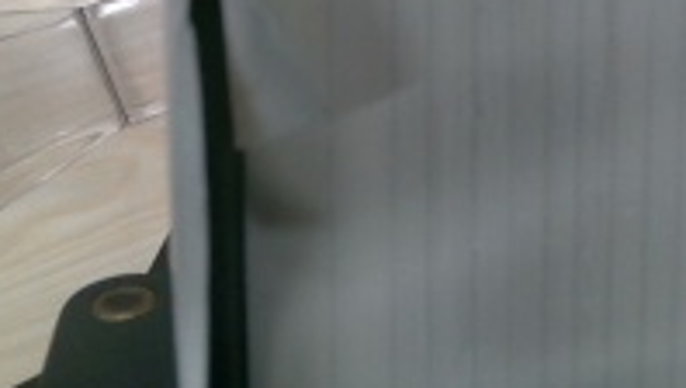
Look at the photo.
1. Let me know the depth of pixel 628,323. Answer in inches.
2.4 in
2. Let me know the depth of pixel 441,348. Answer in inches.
2.5 in
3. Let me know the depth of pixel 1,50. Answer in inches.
10.9 in
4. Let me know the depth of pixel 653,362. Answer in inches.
2.5 in
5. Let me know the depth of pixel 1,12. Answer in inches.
10.7 in
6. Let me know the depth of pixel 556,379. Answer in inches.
2.5 in
